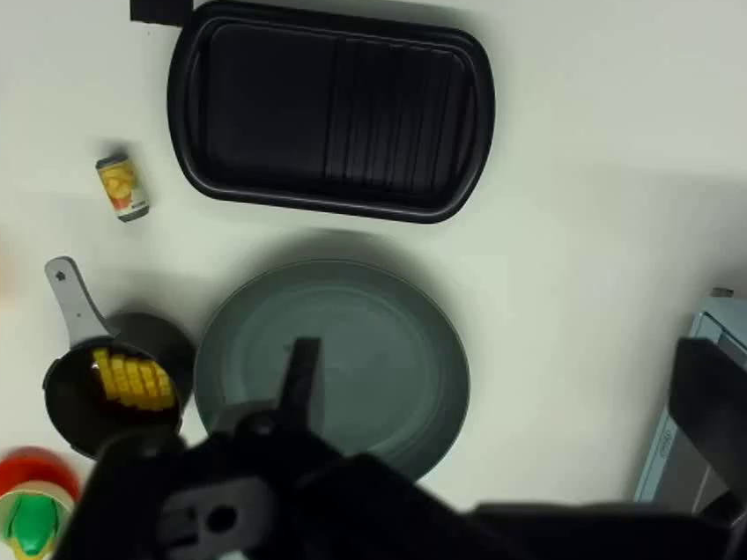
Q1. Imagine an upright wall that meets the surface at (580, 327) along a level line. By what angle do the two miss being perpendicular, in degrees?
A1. 0

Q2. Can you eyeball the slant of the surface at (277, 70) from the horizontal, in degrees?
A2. 2

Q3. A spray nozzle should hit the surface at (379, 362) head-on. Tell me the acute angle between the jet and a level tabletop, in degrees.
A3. 87

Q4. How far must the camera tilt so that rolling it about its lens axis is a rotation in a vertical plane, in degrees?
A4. 70

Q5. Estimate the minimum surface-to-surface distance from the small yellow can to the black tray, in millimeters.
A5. 44

